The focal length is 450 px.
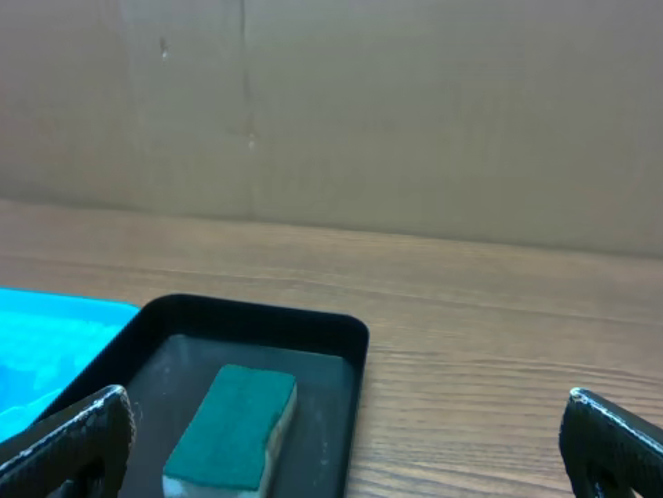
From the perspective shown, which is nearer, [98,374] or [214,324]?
[98,374]

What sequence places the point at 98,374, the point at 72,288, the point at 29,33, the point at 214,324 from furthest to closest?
the point at 29,33, the point at 72,288, the point at 214,324, the point at 98,374

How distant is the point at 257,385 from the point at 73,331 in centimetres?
20.1

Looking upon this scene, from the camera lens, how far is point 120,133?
60.3 cm

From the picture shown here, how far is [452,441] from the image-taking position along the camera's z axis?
1.023 feet

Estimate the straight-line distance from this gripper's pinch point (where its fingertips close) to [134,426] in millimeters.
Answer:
272

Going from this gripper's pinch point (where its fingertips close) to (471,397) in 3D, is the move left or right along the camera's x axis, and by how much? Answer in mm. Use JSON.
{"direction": "right", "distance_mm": 109}

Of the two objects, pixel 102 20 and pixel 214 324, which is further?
pixel 102 20

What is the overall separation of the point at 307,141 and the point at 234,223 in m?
0.158

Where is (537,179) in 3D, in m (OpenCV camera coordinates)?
(0.257, -0.087, 0.549)

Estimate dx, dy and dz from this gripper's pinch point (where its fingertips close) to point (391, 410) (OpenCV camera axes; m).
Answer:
(0.043, 0.087, 0.242)

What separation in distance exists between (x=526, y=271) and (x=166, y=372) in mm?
417

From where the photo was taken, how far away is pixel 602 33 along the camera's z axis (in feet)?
1.529

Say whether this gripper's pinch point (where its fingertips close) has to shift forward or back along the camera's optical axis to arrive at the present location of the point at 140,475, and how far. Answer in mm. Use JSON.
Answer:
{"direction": "forward", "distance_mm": 183}

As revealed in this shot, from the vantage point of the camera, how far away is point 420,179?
1.874 feet

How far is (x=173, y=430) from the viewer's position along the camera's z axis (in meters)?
0.309

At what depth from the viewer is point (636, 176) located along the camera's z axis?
0.530 m

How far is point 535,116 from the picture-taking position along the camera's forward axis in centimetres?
51.6

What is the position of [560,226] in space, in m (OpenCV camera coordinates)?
(0.298, -0.030, 0.573)

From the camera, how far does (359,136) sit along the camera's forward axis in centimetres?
55.7

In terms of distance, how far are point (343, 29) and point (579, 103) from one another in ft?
0.926

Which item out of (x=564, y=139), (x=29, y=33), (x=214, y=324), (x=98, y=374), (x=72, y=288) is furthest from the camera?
(x=29, y=33)

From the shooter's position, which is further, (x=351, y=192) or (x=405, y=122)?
(x=351, y=192)

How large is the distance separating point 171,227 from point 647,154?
60.4cm

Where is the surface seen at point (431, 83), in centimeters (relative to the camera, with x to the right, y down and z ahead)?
(11.7, -19.2, 51.6)

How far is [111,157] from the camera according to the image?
0.622m

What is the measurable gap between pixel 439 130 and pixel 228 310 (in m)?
0.332
